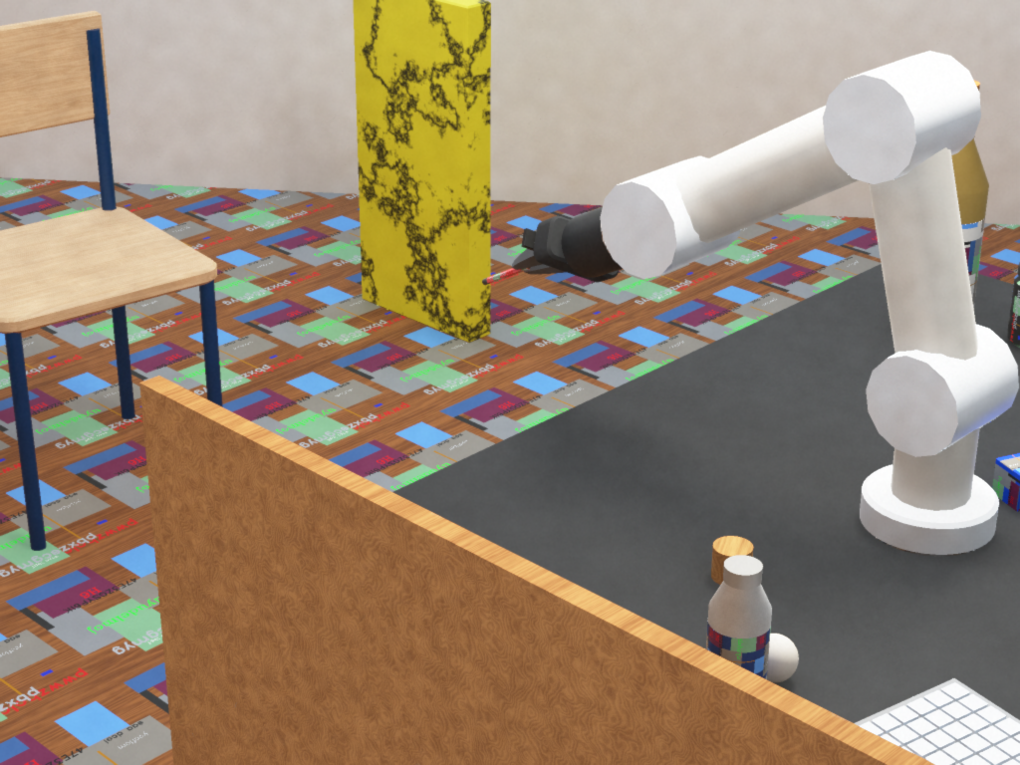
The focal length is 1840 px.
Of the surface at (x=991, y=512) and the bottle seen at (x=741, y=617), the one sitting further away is the surface at (x=991, y=512).
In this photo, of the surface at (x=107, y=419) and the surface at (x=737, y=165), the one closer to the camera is the surface at (x=737, y=165).
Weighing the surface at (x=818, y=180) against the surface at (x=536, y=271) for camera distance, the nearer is the surface at (x=818, y=180).
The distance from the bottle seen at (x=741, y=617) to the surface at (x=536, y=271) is 0.7 m.
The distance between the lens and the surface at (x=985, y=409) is 1.6 m.
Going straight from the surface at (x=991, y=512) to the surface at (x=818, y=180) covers 0.3 m.
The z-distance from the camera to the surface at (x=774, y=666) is 1.5 m.
